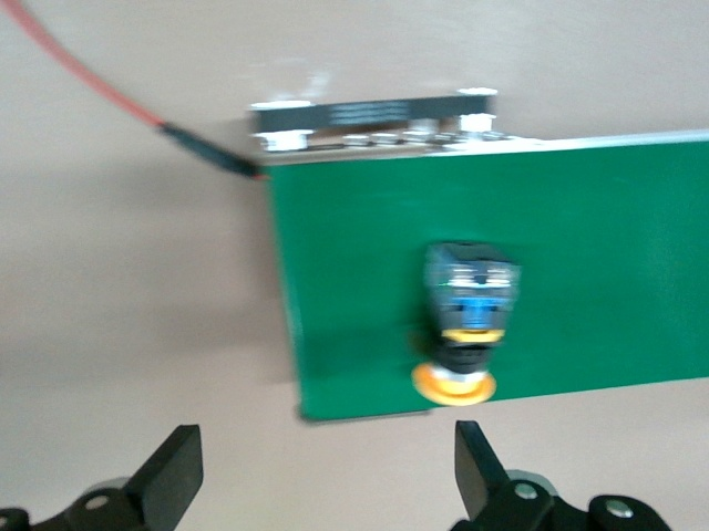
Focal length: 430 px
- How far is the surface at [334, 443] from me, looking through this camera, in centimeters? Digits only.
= 35.3
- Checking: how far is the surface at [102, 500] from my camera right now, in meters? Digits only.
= 0.103
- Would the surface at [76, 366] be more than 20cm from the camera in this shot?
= yes
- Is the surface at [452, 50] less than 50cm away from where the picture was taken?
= yes
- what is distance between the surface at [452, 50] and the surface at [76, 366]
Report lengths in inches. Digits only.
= 12.9
